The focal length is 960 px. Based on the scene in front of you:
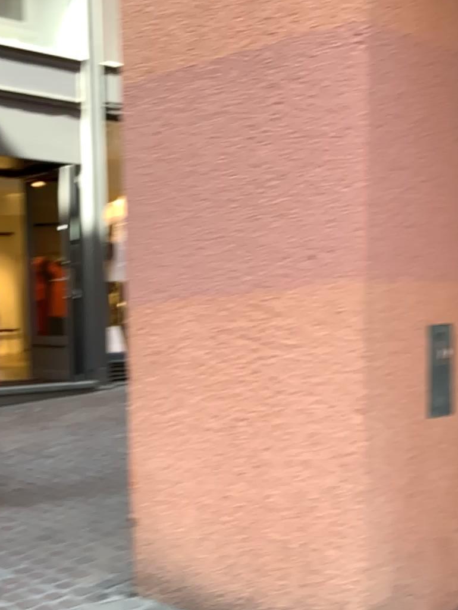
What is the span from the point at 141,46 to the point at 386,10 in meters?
0.84

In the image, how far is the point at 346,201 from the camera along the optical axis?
9.51ft

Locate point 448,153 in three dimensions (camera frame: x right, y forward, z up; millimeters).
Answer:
(730, 3288, 501)

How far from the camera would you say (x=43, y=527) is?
14.4 ft

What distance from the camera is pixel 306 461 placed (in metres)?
2.96

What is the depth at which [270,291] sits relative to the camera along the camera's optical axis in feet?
9.98

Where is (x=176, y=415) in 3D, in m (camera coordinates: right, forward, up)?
(-0.18, 3.28, -0.38)

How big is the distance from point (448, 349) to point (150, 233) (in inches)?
42.9

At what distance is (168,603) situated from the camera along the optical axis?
3.31 metres

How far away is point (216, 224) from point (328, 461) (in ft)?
2.78

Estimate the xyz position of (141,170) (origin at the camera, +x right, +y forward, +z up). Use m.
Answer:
(-0.30, 3.33, 0.46)

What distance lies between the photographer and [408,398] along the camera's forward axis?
122 inches

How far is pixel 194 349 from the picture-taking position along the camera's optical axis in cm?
323

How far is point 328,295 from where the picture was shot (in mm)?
2919

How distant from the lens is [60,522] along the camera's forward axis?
4460 millimetres
